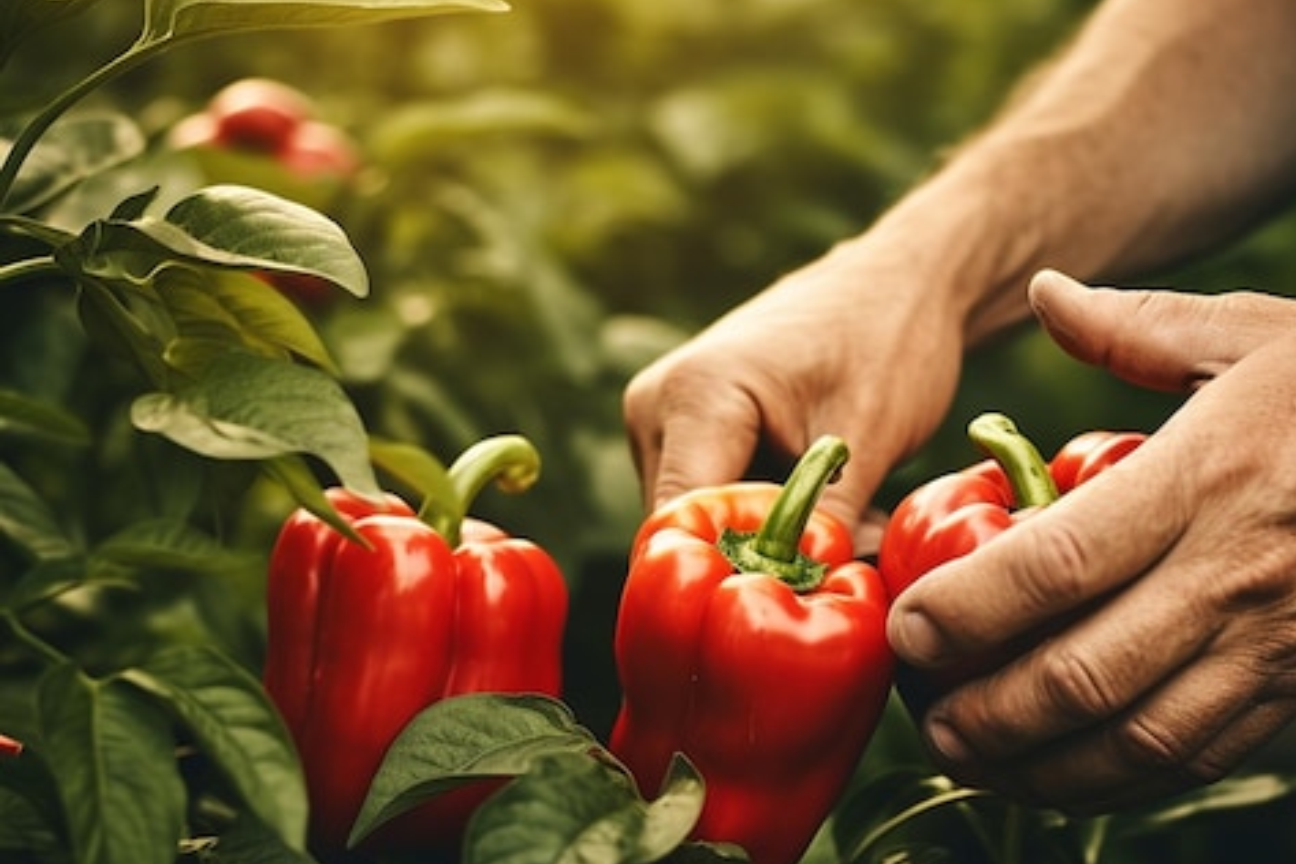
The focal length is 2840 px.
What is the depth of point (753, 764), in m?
0.885
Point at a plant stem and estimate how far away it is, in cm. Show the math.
Position in the image: (791, 520)
Endpoints: (764, 572), (835, 438)
Apparent span = sqrt((835 - 764)**2 + (572 - 438)**2) = 152 px
Actual span ~ 4.8 cm
Distance from the camera = focal length * actual span / apparent span = 2840 * 4.8 / 152 = 89.7 cm
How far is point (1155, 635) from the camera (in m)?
0.840
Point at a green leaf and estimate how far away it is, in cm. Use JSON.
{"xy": [113, 802], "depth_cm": 71.0}
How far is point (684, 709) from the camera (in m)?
0.893
